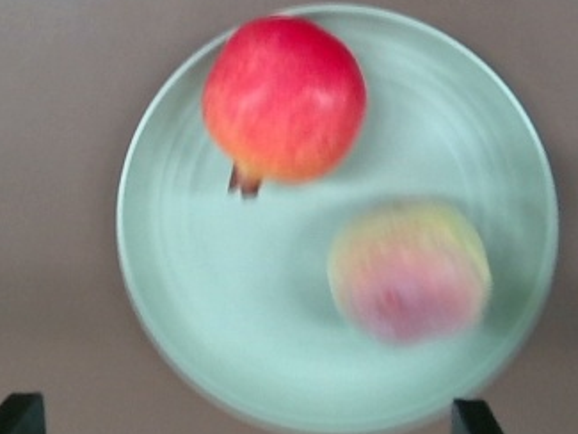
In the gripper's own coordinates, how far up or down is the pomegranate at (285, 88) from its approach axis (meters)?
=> Go 0.075 m up.
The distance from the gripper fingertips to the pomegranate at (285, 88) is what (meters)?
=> Distance is 0.165 m.
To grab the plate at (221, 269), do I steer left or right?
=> Pretty sure it's left.
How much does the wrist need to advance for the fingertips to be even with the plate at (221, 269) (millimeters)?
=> About 218 mm.
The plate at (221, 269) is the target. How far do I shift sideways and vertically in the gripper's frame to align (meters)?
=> You'd move 0.031 m left and 0.026 m down.
